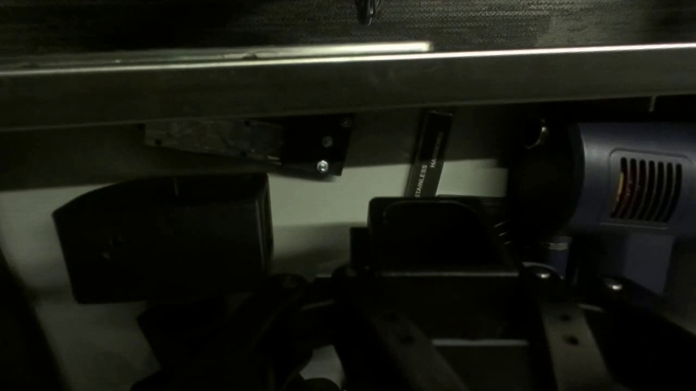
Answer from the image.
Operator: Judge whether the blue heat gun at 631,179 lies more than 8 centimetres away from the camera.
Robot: yes
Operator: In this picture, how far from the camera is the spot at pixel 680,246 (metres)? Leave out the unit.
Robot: 0.195
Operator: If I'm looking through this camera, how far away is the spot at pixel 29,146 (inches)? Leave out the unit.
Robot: 7.6
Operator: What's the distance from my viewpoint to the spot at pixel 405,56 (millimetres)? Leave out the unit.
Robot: 135
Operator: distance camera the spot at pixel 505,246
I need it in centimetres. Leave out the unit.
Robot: 14.7
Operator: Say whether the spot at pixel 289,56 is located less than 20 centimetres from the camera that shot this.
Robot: yes
